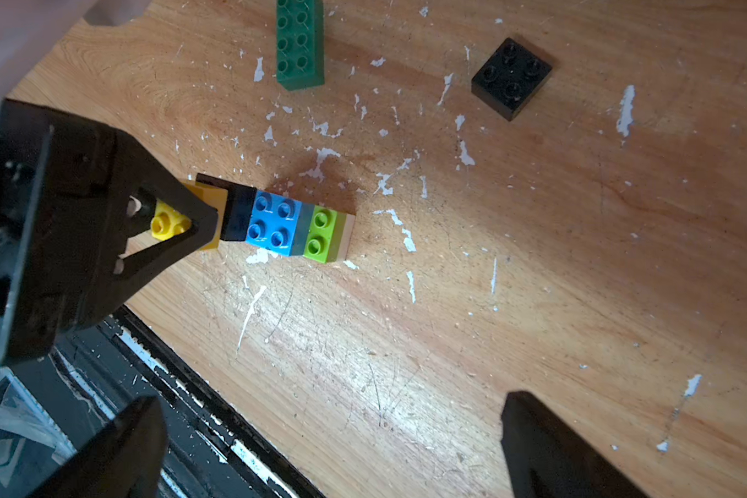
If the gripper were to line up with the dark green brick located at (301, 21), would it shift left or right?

Left

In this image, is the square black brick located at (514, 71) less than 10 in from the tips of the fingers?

Yes

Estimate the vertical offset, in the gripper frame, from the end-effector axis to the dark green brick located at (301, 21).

3.0 in up

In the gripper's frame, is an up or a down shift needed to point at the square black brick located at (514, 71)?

Up

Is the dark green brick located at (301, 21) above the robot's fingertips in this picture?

Yes

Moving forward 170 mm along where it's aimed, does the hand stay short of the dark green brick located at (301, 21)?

Yes

